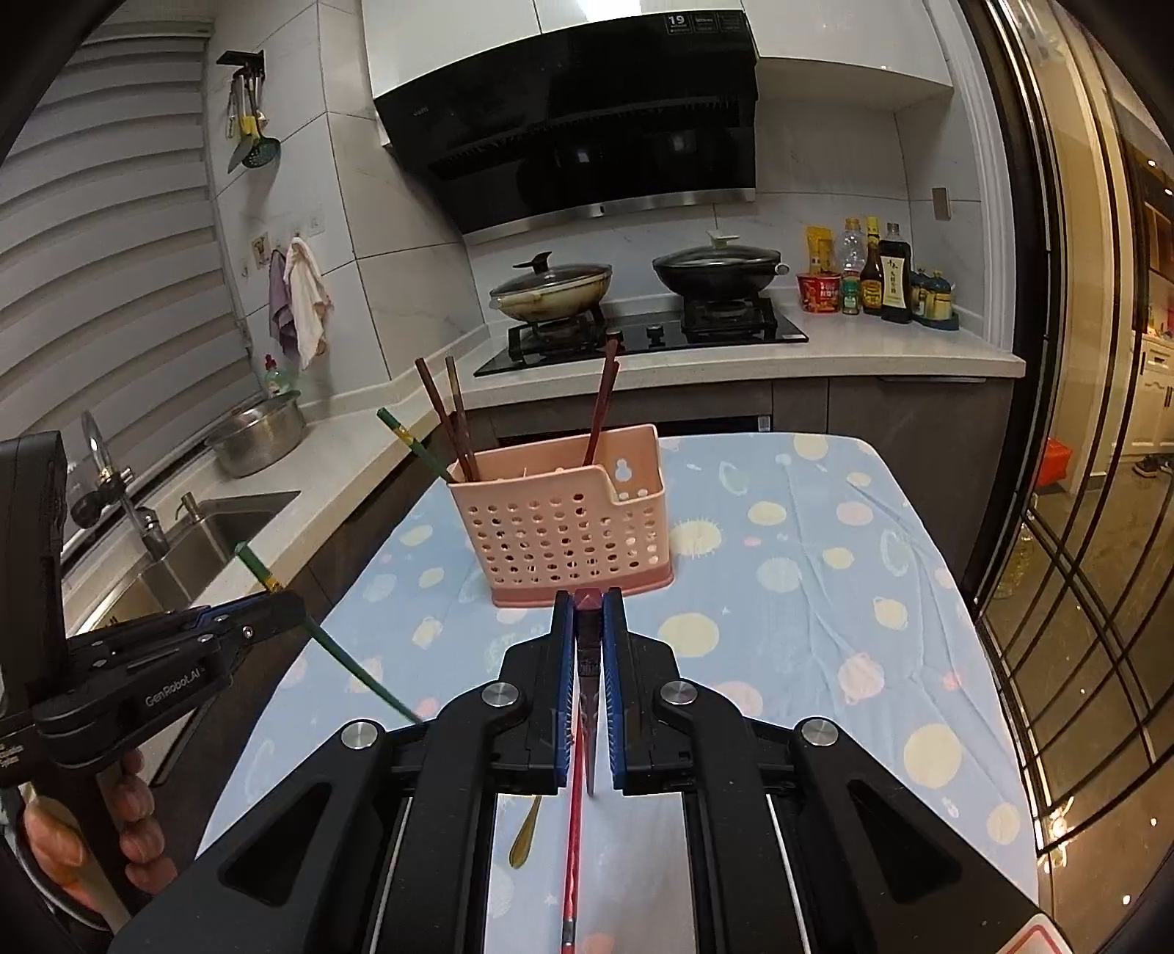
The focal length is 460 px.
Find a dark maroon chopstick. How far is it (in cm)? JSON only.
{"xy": [613, 365], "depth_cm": 39.2}
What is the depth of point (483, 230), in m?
1.208
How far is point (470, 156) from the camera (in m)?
0.918
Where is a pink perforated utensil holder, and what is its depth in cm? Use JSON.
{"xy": [548, 521], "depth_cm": 39.1}
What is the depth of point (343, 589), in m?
0.632
